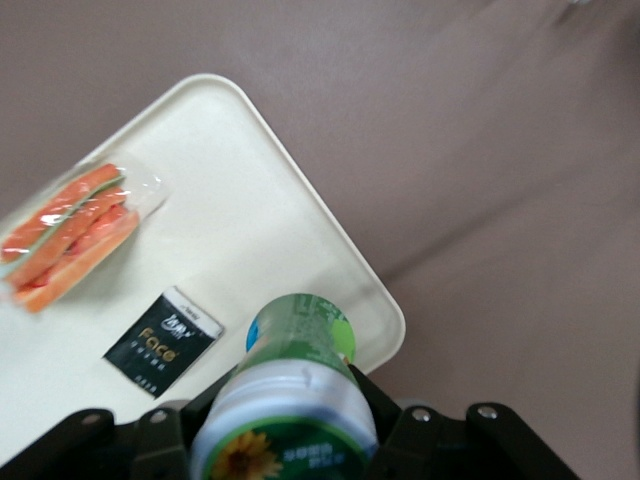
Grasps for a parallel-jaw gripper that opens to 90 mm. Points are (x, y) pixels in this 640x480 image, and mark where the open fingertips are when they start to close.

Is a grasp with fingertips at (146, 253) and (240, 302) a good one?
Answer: No

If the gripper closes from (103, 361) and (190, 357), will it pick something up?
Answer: No

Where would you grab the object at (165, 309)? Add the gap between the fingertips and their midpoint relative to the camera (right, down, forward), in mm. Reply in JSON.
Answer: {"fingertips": [[116, 317], [215, 360]], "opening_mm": 86, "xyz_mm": [-128, 80, 312]}

